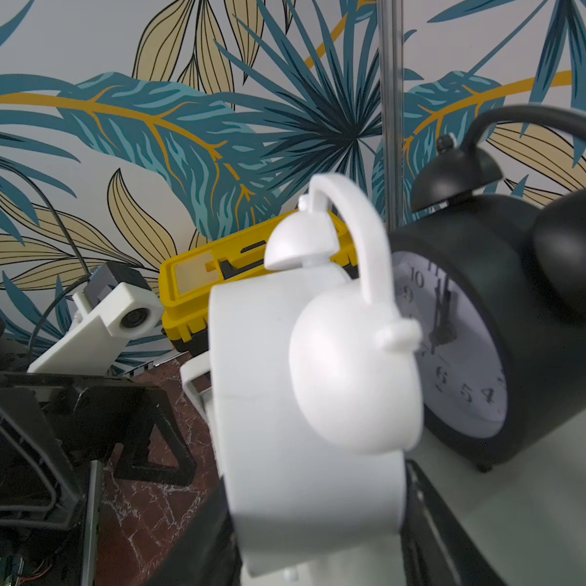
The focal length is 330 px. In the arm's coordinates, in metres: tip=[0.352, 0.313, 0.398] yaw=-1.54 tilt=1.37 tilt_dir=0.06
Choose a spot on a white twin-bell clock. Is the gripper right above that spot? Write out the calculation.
White twin-bell clock: pixel (304, 430)
Spot straight below the gripper: (322, 476)
Offset right in the picture: about 0.000 m
Offset up in the picture: about -0.003 m
Picture right, in the arm's axes = (cos(yaw), sin(yaw)) = (cos(-1.54), sin(-1.54)) = (0.031, -1.000)
Picture up, in the arm's axes = (-sin(yaw), cos(yaw)) = (1.000, 0.031)
Move = offset right * picture right + offset up * picture up = 0.000 * (0.031, -1.000) + (-0.003) * (1.000, 0.031) = (-0.003, 0.000) m
New position = tip + move = (0.352, 0.313) + (-0.003, 0.000) = (0.349, 0.313) m
Distance to move = sqrt((-0.003)^2 + 0.000^2) = 0.003 m
Lined up (within 0.02 m)? 0.003 < 0.02, so yes
